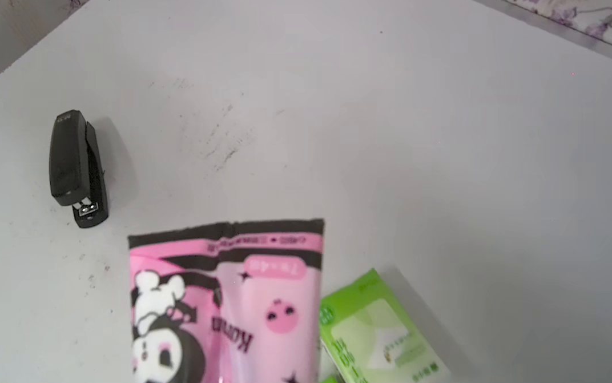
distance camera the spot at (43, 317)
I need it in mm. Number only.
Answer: 263
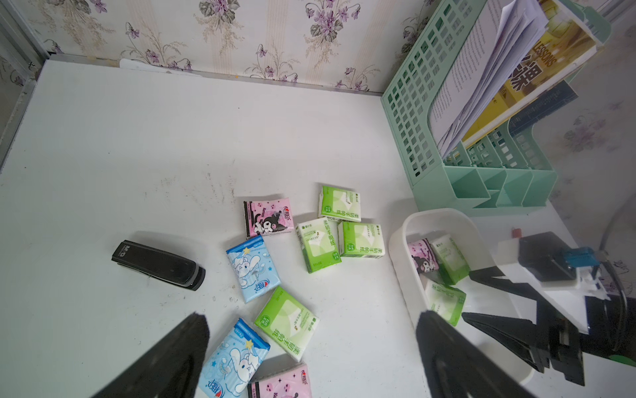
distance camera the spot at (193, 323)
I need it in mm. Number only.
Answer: 86
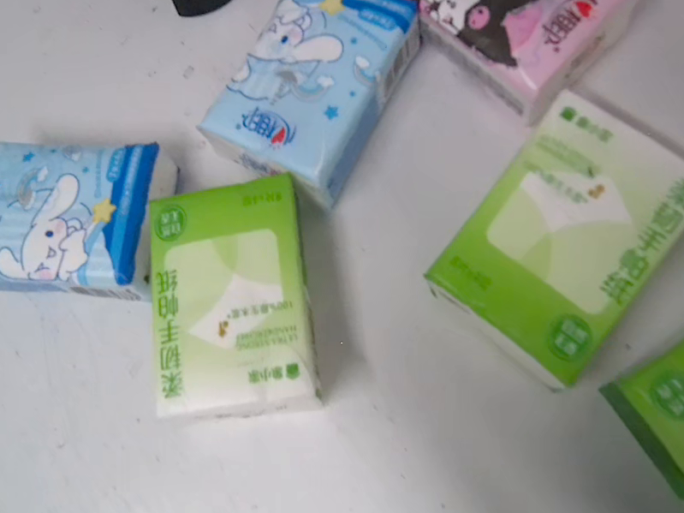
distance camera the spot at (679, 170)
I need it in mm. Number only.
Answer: 177
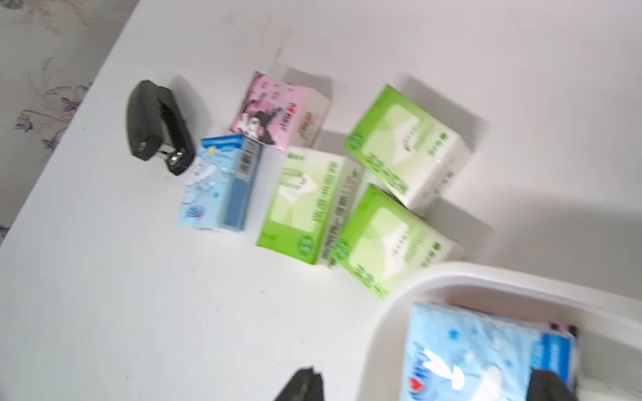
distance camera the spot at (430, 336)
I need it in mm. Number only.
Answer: 189
